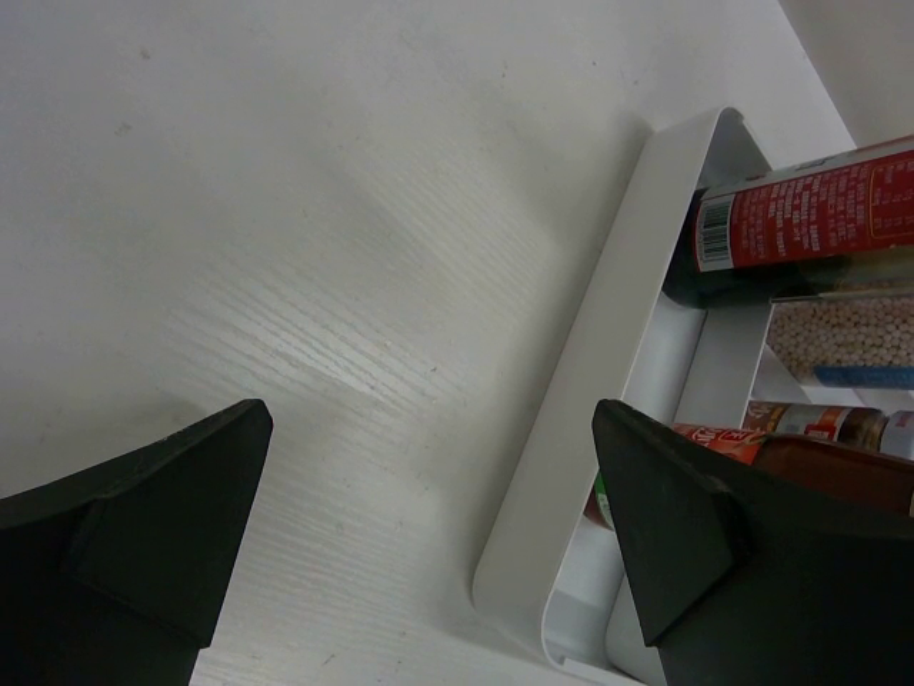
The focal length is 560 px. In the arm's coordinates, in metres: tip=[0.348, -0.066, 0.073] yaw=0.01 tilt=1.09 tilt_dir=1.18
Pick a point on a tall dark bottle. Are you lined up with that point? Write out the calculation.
Tall dark bottle: at (823, 227)
Going straight down, the gripper lands at: (334, 408)
Offset right in the image ≈ 0.173 m
Offset up in the image ≈ 0.072 m
Image right, in the arm's axes = (cos(yaw), sin(yaw)) = (cos(0.01), sin(0.01)) = (1.000, 0.010)
Image up, in the arm's axes = (-sin(yaw), cos(yaw)) = (-0.010, 1.000)
Move = offset right * image right + offset up * image up = 0.173 * (1.000, 0.010) + 0.072 * (-0.010, 1.000) = (0.172, 0.074) m
New position = tip + move = (0.348, -0.066) + (0.172, 0.074) = (0.520, 0.008) m
Length of the move = sqrt(0.172^2 + 0.074^2) = 0.187 m
Lined up (within 0.02 m)? 0.187 >= 0.02, so no
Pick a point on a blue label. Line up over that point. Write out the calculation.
Blue label: at (843, 378)
Going straight down, the gripper lands at: (334, 408)
Offset right in the image ≈ 0.267 m
Offset up in the image ≈ 0.012 m
Image right, in the arm's axes = (cos(yaw), sin(yaw)) = (cos(0.01), sin(0.01)) = (1.000, 0.010)
Image up, in the arm's axes = (-sin(yaw), cos(yaw)) = (-0.010, 1.000)
Move = offset right * image right + offset up * image up = 0.267 * (1.000, 0.010) + 0.012 * (-0.010, 1.000) = (0.267, 0.015) m
New position = tip + move = (0.348, -0.066) + (0.267, 0.015) = (0.615, -0.051) m
Length of the move = sqrt(0.267^2 + 0.015^2) = 0.267 m
Lined up already (within 0.02 m)? 0.267 >= 0.02, so no
